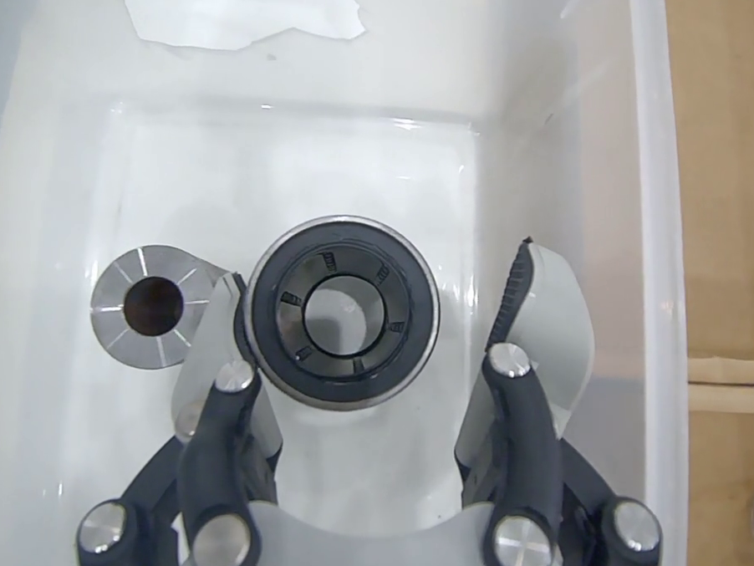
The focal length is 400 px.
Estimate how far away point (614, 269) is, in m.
0.097
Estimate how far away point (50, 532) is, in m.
0.154
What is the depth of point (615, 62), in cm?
10.0
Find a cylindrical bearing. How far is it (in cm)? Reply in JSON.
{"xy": [340, 301], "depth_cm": 17.5}
